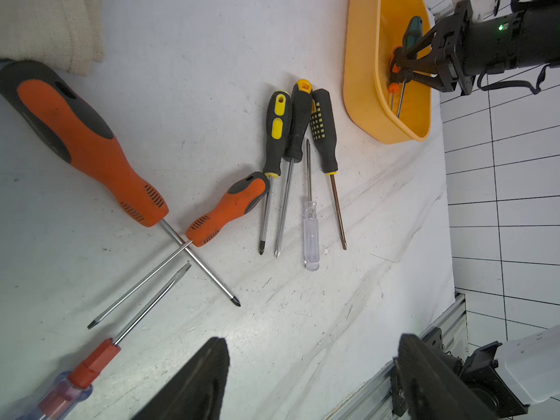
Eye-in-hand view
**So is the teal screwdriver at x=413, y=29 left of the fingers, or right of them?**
right

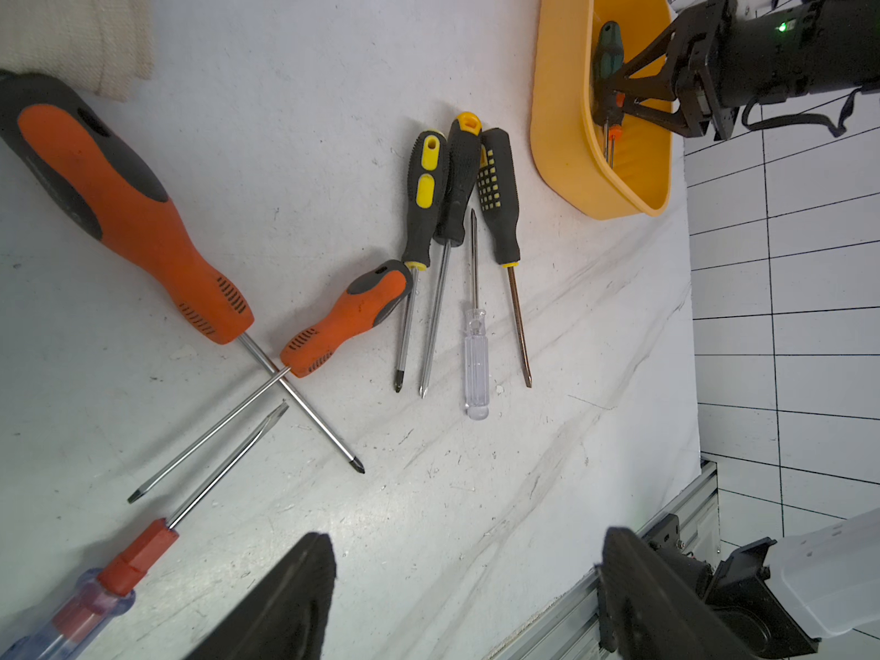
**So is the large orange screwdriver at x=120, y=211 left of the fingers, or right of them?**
left

